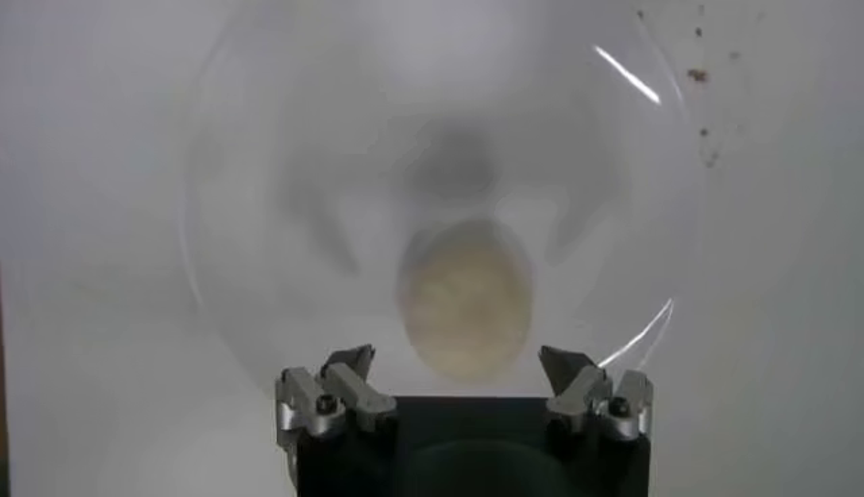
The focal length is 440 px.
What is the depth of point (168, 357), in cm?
27.0
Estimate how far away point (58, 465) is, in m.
0.265
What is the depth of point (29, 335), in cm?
26.2
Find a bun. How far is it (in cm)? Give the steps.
Position in the image: (466, 297)
Opposite edges: (418, 357), (518, 251)
Apparent size = sqrt((518 - 418)^2 + (357 - 251)^2) = 146 px
True size: about 9.5 cm
Distance from the camera = focal length * true size / apparent size = 440 * 9.5 / 146 = 28.6 cm
